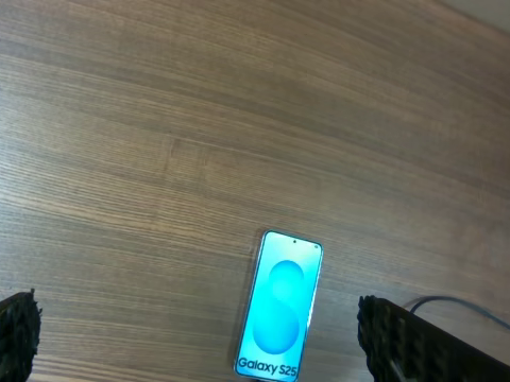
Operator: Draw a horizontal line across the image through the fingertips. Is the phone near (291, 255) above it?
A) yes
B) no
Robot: A) yes
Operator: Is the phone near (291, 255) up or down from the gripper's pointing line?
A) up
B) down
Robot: B) down
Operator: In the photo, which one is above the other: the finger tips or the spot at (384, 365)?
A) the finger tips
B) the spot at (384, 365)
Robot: A) the finger tips
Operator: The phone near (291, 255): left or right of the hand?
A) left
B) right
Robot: B) right
